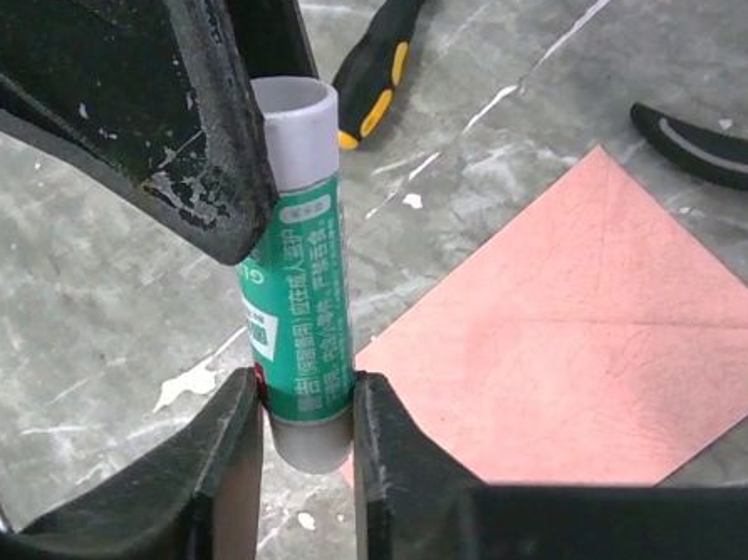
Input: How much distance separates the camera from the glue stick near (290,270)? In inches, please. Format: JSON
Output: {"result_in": 4.7}
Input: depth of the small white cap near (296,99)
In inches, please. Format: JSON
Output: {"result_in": 4.5}
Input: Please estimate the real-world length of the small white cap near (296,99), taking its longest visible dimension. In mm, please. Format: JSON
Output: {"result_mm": 17}
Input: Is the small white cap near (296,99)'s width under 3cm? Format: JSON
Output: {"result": true}
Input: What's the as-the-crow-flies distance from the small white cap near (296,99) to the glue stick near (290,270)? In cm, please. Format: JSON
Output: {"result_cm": 2.7}
